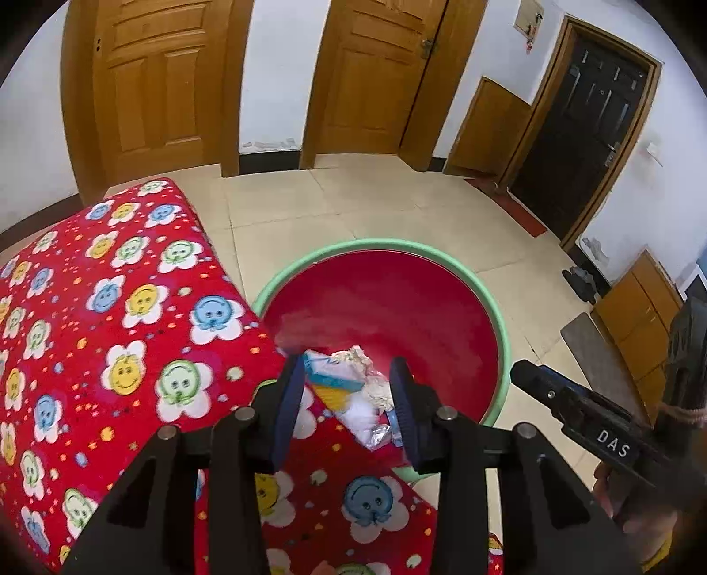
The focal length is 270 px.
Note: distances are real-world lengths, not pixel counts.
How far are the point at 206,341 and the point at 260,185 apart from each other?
4.375 ft

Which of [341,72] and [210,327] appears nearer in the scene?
[210,327]

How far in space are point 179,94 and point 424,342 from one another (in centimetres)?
159.5

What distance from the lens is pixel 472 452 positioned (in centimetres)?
5.8

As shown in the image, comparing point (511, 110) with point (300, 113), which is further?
point (511, 110)

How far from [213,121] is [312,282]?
4.776 ft

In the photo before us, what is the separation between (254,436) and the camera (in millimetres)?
70

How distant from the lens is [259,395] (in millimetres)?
88

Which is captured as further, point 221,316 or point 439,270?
point 439,270

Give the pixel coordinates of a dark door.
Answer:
[588,133]

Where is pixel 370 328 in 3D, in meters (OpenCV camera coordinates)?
(0.030, 0.054, 0.402)

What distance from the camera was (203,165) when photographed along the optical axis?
1329mm

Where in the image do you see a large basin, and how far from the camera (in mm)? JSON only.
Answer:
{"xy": [439, 256], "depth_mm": 286}

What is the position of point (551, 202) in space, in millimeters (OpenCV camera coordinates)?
(1770, -789, 1807)

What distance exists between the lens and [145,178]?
115.5cm

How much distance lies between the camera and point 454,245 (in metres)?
1.298

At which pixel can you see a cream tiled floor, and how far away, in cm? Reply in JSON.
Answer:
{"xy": [398, 208], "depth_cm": 140.1}

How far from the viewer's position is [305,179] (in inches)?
55.51

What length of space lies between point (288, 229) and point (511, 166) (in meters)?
2.109

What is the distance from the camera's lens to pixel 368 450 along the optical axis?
0.130 meters
